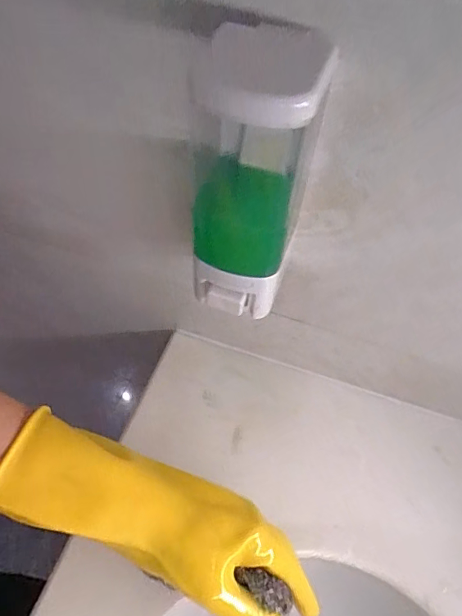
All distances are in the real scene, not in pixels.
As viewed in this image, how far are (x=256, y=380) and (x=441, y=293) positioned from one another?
0.230 meters

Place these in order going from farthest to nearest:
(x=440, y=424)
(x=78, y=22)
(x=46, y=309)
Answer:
(x=46, y=309), (x=440, y=424), (x=78, y=22)

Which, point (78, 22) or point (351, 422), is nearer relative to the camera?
point (78, 22)

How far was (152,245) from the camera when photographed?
46.8 centimetres

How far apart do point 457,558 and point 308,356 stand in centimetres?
24.6

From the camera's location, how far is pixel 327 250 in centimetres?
38.6

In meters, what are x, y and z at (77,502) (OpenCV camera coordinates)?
(-0.107, 0.136, 0.313)

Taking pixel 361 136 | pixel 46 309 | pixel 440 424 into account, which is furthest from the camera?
pixel 46 309

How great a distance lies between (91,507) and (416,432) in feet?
1.150

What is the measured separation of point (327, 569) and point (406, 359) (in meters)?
0.218

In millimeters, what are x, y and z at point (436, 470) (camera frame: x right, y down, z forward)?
(219, 173, 479)

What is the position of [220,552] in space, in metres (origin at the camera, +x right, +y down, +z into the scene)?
(-0.008, 0.176, 0.324)

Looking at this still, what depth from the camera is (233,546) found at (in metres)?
0.328

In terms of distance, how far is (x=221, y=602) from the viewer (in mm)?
323

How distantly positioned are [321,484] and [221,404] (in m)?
0.134

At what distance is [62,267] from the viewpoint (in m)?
0.563

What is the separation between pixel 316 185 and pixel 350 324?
0.167 meters

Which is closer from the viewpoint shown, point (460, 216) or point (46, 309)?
point (460, 216)

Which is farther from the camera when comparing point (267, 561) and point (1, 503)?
point (267, 561)

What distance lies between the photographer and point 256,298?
1.126 feet

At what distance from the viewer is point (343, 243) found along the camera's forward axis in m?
0.375

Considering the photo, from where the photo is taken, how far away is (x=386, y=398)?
1.684ft

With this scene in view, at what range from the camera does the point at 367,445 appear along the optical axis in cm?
48.7
